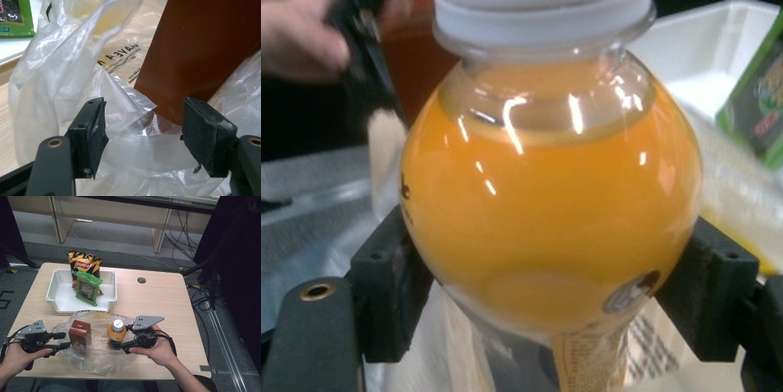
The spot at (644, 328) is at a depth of 23.3 centimeters.
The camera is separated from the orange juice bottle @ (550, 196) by 5.8 centimeters.
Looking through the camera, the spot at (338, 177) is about 141.3 centimeters away.
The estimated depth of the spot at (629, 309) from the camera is 7.3 centimeters.
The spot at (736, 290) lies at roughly 7.5 centimeters from the camera.
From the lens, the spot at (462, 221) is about 6.0 centimeters away.
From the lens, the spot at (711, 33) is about 43.5 centimeters away.
